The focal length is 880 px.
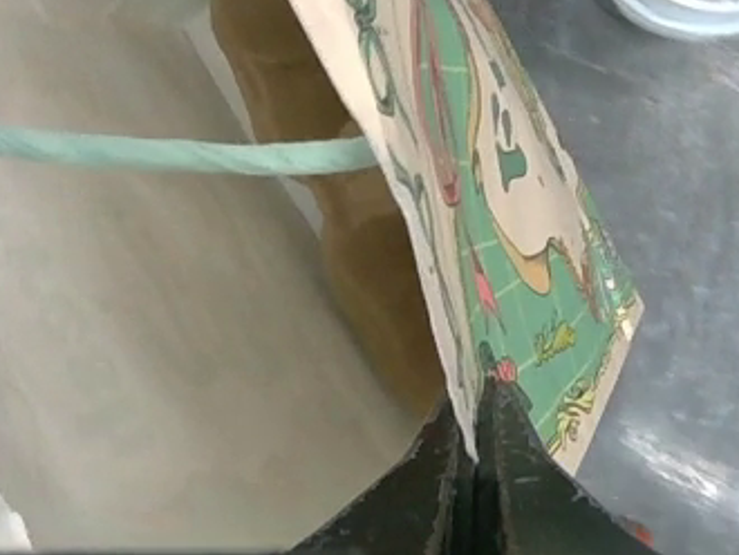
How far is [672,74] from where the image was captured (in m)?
0.383

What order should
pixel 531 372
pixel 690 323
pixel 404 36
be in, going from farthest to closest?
pixel 690 323, pixel 531 372, pixel 404 36

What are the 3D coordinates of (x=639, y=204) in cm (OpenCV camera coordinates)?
(12.4, -3.3, 39.2)

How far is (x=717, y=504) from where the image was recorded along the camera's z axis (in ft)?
1.317

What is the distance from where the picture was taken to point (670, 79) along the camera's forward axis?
1.259 ft

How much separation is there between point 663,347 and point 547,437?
0.784ft

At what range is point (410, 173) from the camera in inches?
4.57

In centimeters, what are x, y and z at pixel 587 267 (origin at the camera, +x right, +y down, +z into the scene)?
(6.2, -0.3, 24.3)

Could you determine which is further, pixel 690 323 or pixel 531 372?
pixel 690 323

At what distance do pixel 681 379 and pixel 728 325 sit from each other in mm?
33

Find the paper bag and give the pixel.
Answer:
(27, 238)

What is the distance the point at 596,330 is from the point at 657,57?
199 millimetres

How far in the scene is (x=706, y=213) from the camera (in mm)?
388

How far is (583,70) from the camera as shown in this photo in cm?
38.9

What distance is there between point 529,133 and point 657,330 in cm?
21.8

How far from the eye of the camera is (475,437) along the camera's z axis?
0.376 ft

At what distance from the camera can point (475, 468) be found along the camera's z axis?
10.5 cm

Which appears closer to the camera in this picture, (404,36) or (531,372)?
(404,36)
